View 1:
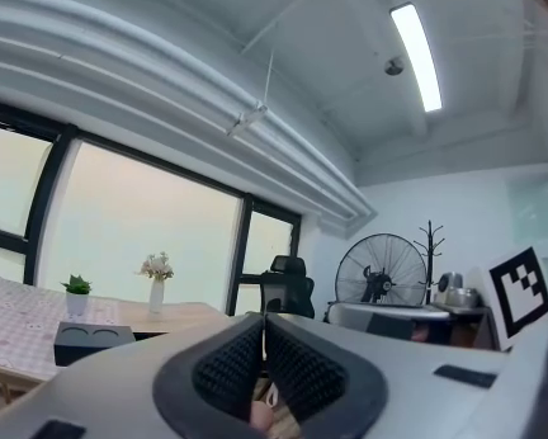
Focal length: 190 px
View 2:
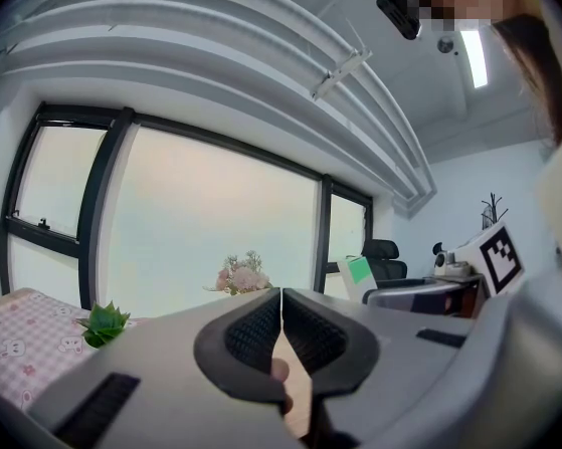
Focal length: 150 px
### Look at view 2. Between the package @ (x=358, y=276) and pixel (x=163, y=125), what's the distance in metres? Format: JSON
{"value_m": 1.24}

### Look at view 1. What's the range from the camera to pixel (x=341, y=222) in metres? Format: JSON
{"value_m": 3.09}

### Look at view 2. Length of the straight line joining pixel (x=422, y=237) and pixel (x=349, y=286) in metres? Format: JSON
{"value_m": 2.91}

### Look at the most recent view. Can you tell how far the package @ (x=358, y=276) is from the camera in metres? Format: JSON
{"value_m": 0.14}

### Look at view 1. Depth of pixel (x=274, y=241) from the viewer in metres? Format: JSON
{"value_m": 2.35}

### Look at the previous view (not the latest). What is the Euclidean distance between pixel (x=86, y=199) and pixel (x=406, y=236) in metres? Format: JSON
{"value_m": 3.65}

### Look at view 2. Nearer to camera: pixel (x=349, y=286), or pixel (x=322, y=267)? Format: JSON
{"value": "pixel (x=349, y=286)"}

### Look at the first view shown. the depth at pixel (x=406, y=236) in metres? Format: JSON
{"value_m": 2.52}

